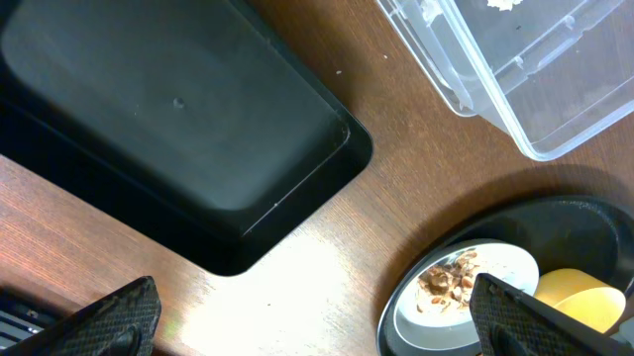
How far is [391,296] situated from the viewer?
0.374m

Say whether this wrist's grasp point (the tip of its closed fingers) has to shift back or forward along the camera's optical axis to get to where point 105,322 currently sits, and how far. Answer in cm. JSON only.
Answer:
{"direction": "back", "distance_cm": 2.4}

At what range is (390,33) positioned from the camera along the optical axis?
0.839ft

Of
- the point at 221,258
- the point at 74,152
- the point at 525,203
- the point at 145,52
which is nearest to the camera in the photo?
the point at 145,52

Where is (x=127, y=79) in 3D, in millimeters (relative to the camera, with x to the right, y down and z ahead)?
(-147, -77, 246)

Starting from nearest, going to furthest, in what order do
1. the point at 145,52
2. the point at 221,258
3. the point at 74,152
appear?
the point at 145,52 → the point at 74,152 → the point at 221,258

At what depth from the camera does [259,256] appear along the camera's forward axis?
30.3cm

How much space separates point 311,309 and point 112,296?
13.63 inches

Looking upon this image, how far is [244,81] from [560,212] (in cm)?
37.9

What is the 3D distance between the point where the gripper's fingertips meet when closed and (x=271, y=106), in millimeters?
204

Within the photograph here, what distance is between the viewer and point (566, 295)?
383 millimetres

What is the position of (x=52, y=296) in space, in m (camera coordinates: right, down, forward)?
(-0.276, 0.122, 0.331)

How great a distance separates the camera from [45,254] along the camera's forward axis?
30.7cm

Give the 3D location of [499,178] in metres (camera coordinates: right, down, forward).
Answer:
(0.193, -0.001, 0.341)

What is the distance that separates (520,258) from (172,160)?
1.276 ft

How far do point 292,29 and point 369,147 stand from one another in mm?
112

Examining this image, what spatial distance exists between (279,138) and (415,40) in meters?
0.139

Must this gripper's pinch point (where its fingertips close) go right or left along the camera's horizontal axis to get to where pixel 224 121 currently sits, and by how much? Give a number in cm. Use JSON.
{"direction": "left", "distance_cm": 7.8}

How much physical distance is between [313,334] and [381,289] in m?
0.111

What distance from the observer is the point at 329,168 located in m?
0.298

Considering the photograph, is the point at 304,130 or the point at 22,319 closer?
the point at 304,130

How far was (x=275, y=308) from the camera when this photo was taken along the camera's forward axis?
0.385 meters

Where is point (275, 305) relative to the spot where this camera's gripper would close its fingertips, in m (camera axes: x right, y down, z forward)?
(-0.050, 0.117, 0.288)

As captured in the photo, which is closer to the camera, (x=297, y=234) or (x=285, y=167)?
(x=285, y=167)

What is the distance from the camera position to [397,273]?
15.23 inches

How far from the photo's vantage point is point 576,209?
0.374m

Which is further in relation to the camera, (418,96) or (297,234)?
(297,234)
